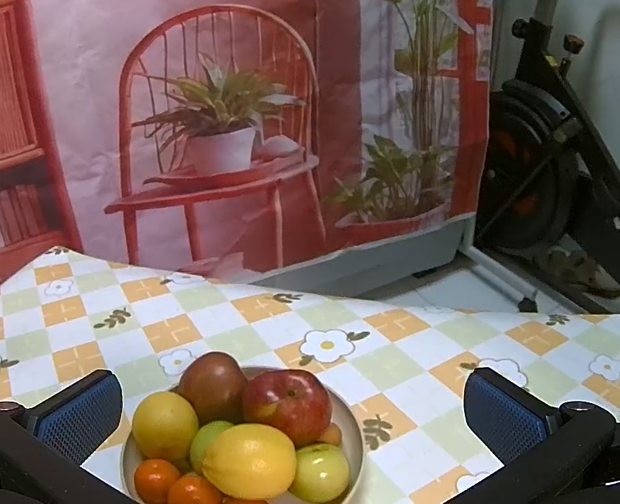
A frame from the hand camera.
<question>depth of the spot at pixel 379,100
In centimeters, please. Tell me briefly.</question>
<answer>Around 113.9 cm.</answer>
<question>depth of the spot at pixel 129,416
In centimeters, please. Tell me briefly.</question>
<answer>Around 45.5 cm.</answer>
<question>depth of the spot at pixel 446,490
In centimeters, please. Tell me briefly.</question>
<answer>Around 37.5 cm.</answer>
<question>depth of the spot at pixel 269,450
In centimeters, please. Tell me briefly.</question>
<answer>Around 33.3 cm.</answer>
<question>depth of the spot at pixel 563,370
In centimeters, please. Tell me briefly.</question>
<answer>Around 48.1 cm.</answer>
